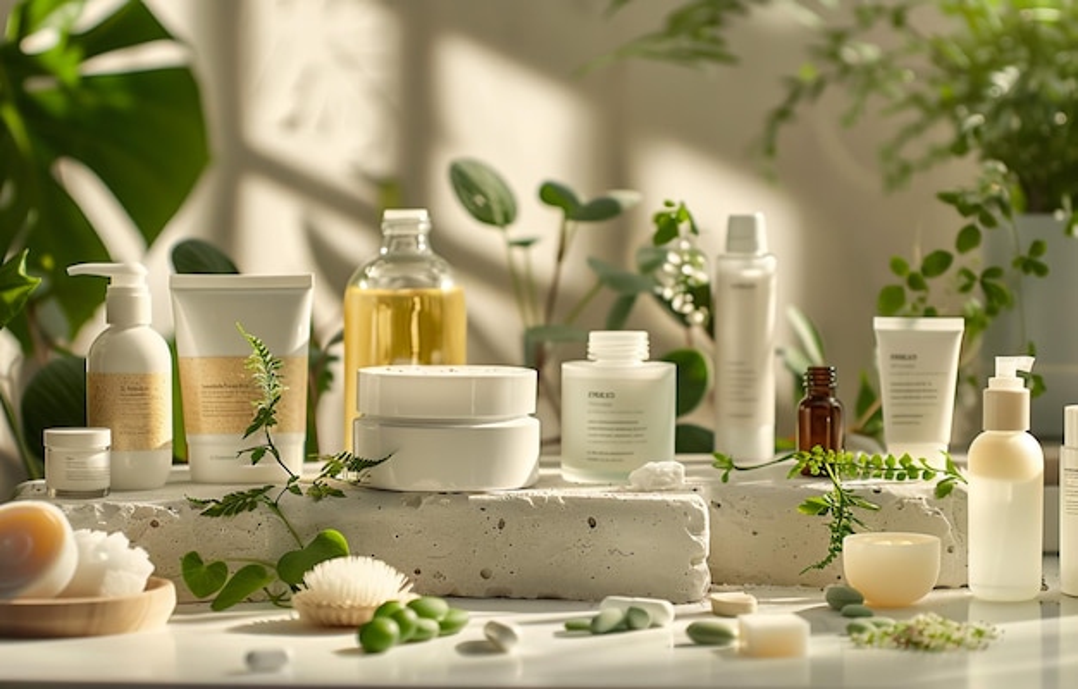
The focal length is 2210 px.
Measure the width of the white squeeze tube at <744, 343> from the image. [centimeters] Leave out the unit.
3.4

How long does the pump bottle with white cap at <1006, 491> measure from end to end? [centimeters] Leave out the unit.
12.7

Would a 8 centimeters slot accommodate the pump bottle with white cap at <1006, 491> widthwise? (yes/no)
Yes

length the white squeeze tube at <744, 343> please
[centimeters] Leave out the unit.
14.3

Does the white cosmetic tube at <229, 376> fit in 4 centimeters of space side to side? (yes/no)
No

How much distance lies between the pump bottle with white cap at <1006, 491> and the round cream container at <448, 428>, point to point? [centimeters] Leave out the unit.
29.2

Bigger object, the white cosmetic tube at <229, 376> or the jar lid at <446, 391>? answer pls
white cosmetic tube

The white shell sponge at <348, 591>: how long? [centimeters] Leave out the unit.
5.7

